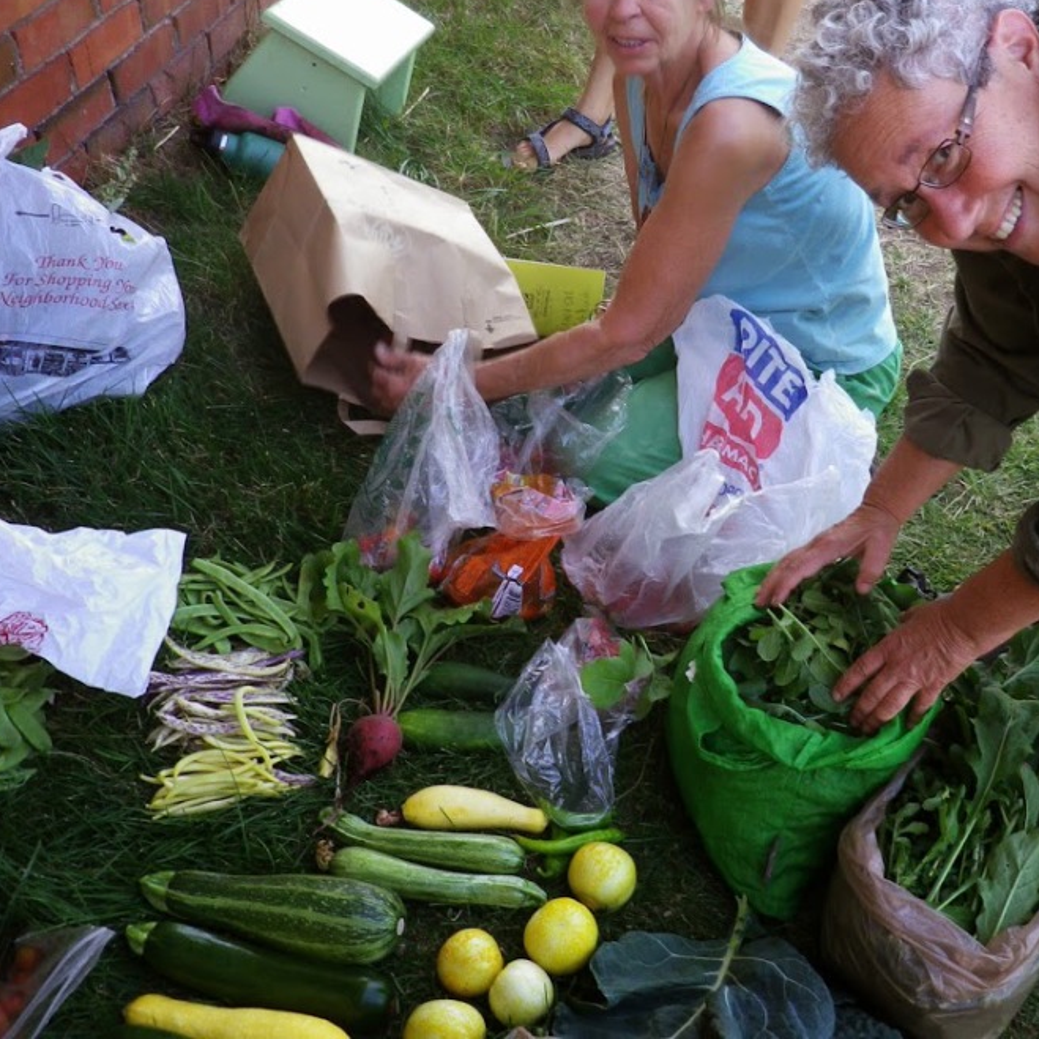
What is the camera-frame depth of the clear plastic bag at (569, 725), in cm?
220.3
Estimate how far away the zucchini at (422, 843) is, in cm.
203.7
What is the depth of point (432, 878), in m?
2.00
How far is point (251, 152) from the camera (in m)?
3.32
